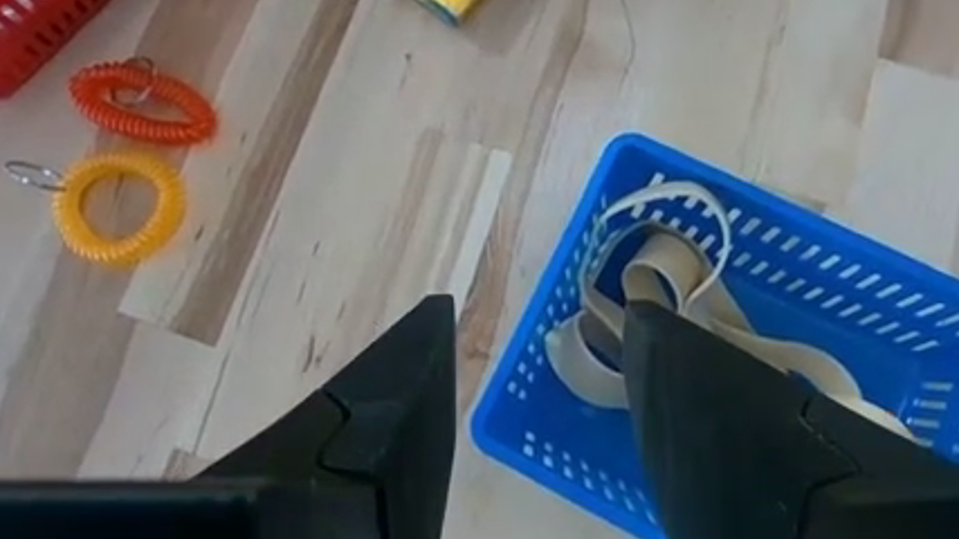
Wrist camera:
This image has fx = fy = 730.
the orange coil at (95, 88) max extent: 6.4 centimeters
estimated width of the orange coil at (95, 88): 3.1 centimeters
the yellow coil at (126, 250) width (real): 5.4 centimeters
